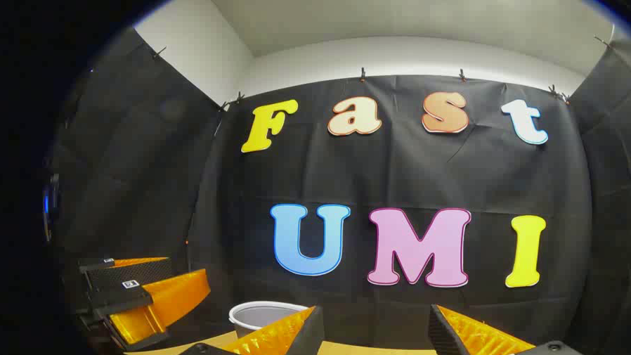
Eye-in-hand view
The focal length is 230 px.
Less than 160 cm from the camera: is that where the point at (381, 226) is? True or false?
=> True.
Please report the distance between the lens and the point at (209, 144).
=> Roughly 119.0 cm from the viewpoint.
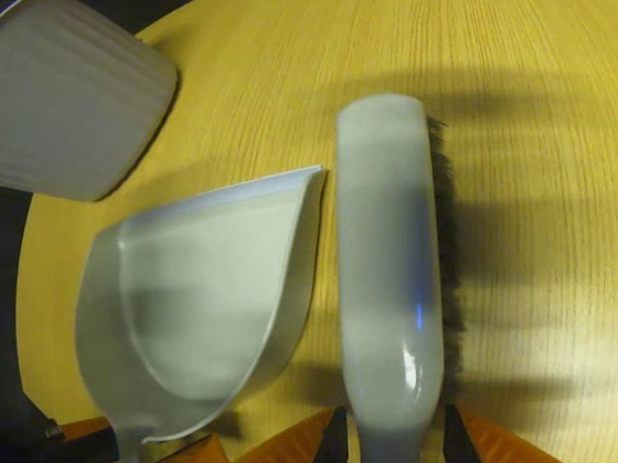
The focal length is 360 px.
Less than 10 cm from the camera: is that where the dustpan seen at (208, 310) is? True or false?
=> False.
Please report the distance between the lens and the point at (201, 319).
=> Roughly 20.1 cm from the viewpoint.
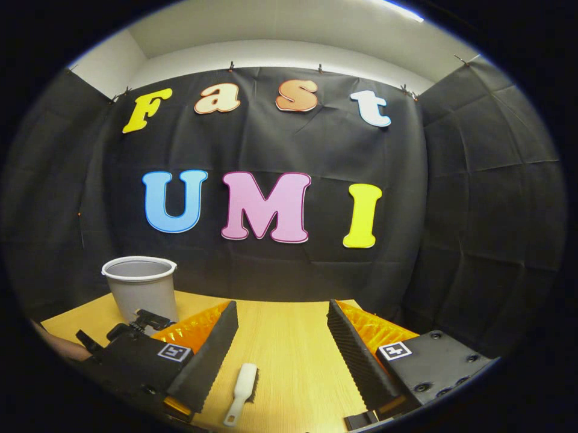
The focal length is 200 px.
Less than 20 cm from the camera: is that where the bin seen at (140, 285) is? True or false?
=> False.
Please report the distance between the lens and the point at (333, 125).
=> Roughly 72.6 cm from the viewpoint.
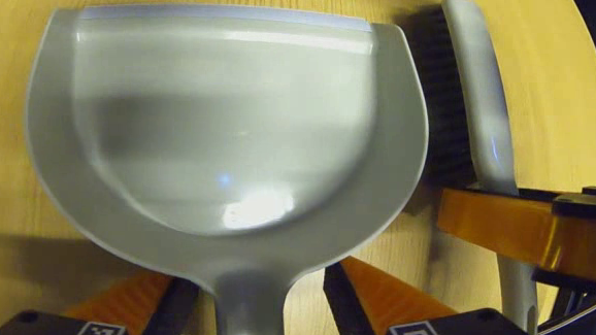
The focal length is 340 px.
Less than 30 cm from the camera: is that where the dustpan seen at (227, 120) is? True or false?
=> True.
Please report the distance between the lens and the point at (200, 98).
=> Roughly 14.3 cm from the viewpoint.
